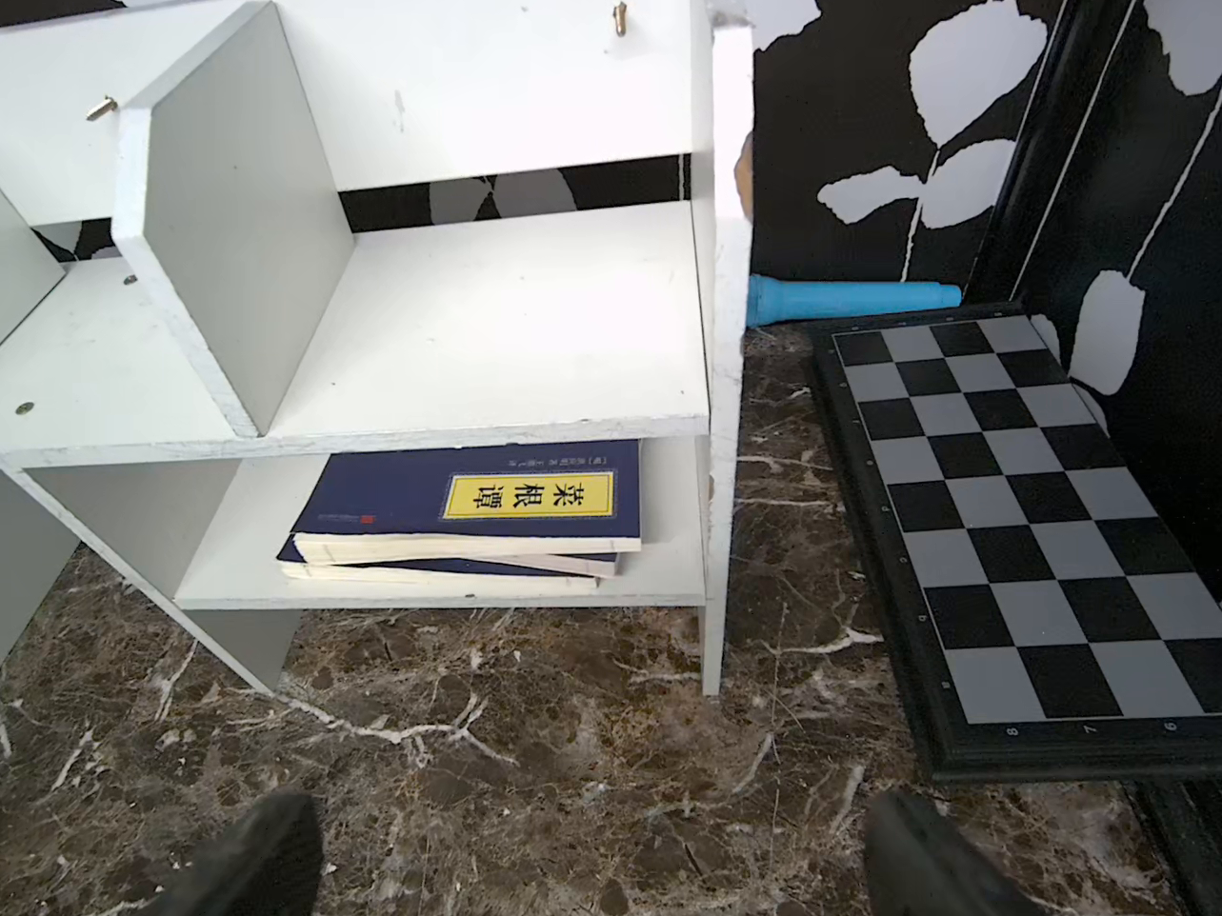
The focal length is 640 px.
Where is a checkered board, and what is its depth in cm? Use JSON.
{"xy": [1070, 656], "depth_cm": 36.9}
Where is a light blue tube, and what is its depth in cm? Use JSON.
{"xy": [777, 299], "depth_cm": 62.5}
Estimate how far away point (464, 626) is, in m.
0.474
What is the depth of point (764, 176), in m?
0.573
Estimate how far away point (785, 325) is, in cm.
63.9
